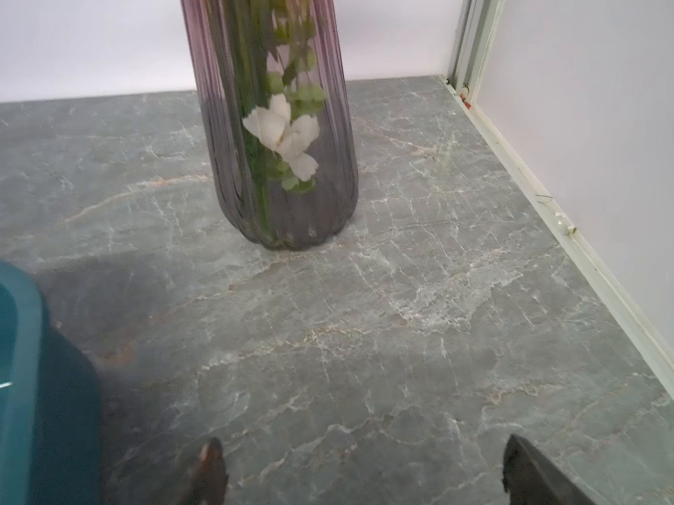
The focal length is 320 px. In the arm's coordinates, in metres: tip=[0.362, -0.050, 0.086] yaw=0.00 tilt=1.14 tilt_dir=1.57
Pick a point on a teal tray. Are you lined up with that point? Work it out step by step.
Teal tray: at (25, 320)
Going straight down, the gripper lands at: (361, 494)
Offset right in the image ≈ -0.122 m
Offset up in the image ≈ 0.038 m
Image right, in the arm's axes = (cos(yaw), sin(yaw)) = (cos(0.00), sin(0.00)) = (1.000, 0.000)
Image up, in the arm's axes = (-sin(yaw), cos(yaw)) = (0.000, 1.000)
Move = offset right × image right + offset up × image up = -0.122 × (1.000, 0.000) + 0.038 × (0.000, 1.000) = (-0.122, 0.038) m
Target = tip + move = (0.362, -0.050) + (-0.122, 0.038) = (0.240, -0.012) m
Length of the move = √((-0.122)² + 0.038²) = 0.128 m
Lined up (within 0.02 m)? 0.128 ≥ 0.02, so no
